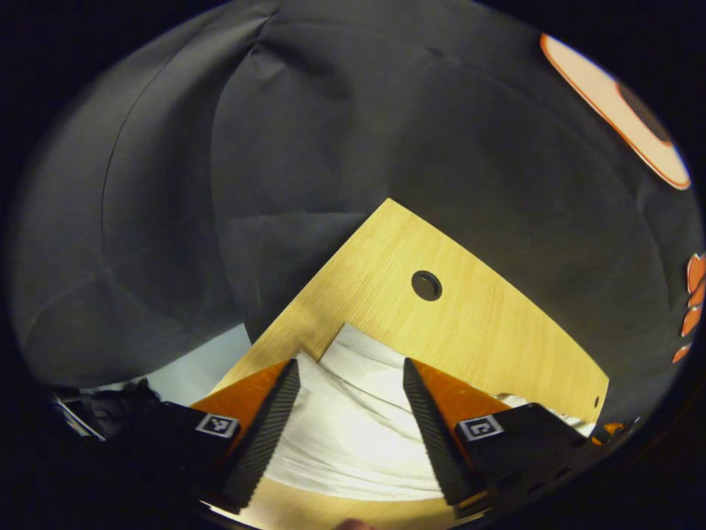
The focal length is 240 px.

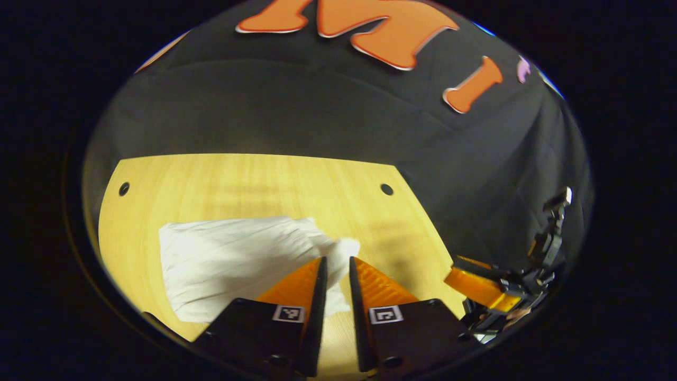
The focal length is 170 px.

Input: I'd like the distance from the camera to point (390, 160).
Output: I'd estimate 653 mm.
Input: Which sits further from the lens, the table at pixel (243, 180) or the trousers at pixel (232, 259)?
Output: The table.
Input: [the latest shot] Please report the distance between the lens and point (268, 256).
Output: Somewhere near 277 mm.
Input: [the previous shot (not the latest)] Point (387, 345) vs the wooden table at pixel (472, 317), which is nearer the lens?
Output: point (387, 345)
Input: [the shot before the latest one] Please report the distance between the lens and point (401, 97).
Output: Estimated at 262 mm.
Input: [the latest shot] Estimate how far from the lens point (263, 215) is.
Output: Looks like 362 mm.
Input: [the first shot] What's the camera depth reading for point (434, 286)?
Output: 350 mm or so.
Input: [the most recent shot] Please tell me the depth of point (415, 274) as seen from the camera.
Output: Looks like 387 mm.
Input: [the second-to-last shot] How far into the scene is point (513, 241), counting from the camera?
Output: It's about 373 mm away.
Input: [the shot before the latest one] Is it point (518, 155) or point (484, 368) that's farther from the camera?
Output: Point (484, 368), it's more distant.
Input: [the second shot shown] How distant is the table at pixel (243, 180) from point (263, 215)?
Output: Around 140 mm, point to point.
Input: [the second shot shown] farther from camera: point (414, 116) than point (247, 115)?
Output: yes
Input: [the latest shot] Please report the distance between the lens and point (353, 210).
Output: I'd estimate 482 mm.
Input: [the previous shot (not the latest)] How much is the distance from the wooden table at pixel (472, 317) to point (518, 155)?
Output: Roughly 298 mm.
